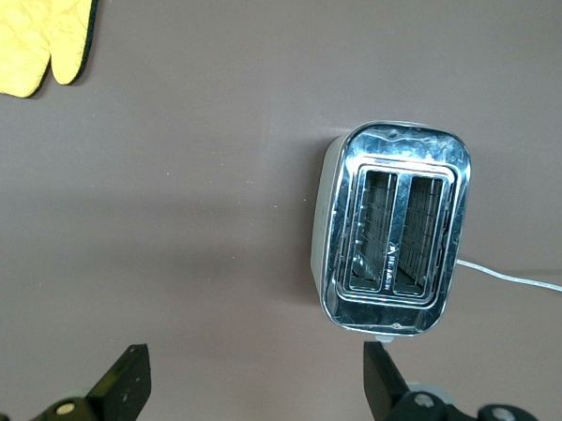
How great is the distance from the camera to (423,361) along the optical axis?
2.022 ft

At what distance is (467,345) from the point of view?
61.2 centimetres

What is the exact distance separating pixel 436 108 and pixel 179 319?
0.543 meters

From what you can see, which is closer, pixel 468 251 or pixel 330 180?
pixel 330 180

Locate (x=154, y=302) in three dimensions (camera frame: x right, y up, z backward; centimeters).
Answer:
(-21.4, -15.5, -60.9)

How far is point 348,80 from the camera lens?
0.567 metres

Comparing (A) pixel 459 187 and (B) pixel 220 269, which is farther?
(B) pixel 220 269

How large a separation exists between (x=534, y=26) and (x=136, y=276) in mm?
742

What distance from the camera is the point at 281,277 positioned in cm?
60.2

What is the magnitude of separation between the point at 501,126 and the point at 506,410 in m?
0.588

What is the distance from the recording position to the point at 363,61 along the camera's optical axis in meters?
0.564

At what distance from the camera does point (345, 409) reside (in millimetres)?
628

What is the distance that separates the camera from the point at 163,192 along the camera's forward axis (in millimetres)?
589

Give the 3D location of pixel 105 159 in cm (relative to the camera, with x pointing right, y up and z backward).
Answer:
(-28.3, 8.2, -58.4)

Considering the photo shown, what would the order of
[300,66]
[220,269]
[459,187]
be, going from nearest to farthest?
[459,187], [300,66], [220,269]

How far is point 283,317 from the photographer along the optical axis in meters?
0.610

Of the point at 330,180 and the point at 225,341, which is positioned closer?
the point at 330,180

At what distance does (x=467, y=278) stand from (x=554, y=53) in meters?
0.375

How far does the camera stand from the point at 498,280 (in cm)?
59.9

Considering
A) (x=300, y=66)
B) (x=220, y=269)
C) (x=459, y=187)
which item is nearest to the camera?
(x=459, y=187)

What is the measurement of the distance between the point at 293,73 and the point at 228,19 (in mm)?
129

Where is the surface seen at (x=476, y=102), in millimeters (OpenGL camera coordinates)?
(306, 169, -568)

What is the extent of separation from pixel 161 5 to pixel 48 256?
1.462ft
